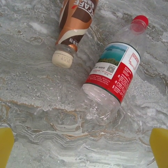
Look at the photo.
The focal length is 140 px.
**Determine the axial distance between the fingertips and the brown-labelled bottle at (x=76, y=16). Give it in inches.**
Around 6.6 inches.

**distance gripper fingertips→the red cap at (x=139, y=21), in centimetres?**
Around 26.5 centimetres.

